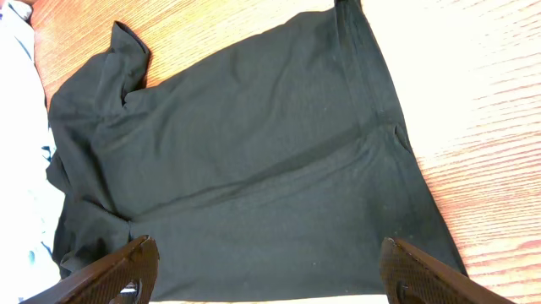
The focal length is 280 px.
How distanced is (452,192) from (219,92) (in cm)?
28.8

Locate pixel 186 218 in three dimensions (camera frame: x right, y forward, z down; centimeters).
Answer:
(-11.7, 39.1, 9.7)

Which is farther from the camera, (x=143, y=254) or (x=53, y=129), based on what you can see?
(x=53, y=129)

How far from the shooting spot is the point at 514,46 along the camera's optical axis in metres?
0.241

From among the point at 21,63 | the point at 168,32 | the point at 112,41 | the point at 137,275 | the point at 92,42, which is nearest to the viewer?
the point at 137,275

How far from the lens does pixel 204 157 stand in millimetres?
376

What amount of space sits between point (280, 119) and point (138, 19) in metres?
0.286

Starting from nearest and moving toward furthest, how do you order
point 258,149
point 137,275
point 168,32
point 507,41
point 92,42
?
point 137,275 < point 507,41 < point 258,149 < point 168,32 < point 92,42

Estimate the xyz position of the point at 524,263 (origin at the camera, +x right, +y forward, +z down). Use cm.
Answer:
(22.8, 24.2, 10.1)

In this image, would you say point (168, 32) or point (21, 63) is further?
point (21, 63)

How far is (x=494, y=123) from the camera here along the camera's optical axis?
248 mm

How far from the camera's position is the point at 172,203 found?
0.402 meters

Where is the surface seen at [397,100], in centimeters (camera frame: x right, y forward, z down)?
(13.1, 27.6, -5.1)

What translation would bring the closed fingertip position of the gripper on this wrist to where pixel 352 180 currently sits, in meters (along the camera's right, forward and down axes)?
(0.093, 0.204, -0.003)

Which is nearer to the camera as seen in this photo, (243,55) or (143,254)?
(143,254)

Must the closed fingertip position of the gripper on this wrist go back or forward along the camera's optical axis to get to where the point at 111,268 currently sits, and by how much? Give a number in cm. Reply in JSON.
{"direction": "back", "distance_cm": 2.6}

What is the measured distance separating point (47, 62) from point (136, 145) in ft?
0.923

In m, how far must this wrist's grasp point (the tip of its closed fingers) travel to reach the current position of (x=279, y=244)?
0.254

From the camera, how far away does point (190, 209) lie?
0.388 meters

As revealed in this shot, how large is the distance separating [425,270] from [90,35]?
57.2cm

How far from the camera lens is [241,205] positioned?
1.166 feet

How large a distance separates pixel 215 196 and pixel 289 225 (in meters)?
0.108

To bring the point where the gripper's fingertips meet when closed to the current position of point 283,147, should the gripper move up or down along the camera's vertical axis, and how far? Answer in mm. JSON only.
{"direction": "up", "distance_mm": 39}

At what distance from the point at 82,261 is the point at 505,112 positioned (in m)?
0.564

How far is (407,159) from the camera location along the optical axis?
0.906ft

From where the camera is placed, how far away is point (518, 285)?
244 millimetres

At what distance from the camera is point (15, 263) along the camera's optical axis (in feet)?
1.749
